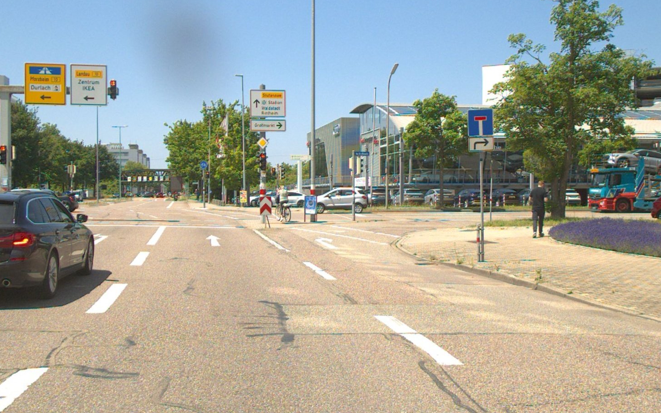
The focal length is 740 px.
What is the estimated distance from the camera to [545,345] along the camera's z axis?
773cm

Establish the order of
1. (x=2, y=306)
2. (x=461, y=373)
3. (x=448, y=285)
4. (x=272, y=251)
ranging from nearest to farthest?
(x=461, y=373) < (x=2, y=306) < (x=448, y=285) < (x=272, y=251)

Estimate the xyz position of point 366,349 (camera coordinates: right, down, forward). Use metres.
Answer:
(0.35, 1.34, 7.26)

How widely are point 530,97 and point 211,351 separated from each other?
31.0m

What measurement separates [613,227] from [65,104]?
24.3 meters

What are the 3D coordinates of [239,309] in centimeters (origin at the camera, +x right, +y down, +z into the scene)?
(-120, 131, 977)

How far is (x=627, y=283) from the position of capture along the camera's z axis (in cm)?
1287

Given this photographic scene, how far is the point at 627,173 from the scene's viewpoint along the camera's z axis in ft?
163

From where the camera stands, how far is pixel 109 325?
8532 mm

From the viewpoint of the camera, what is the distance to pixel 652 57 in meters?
33.1

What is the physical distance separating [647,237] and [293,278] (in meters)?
9.78

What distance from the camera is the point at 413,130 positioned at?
50.4 m

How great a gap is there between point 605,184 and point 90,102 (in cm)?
3363

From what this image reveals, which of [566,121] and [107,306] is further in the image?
[566,121]

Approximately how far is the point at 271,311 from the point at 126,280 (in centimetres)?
404

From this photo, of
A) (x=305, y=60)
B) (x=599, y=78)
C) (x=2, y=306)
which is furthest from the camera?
(x=305, y=60)

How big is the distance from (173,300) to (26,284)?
2.02 m

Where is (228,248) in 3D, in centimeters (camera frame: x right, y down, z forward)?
(-278, 109, 1999)

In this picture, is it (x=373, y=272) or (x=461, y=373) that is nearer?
(x=461, y=373)

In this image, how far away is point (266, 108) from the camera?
34872 mm

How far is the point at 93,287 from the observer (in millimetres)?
11819

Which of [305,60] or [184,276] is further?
[305,60]

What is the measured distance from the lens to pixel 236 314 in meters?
9.56
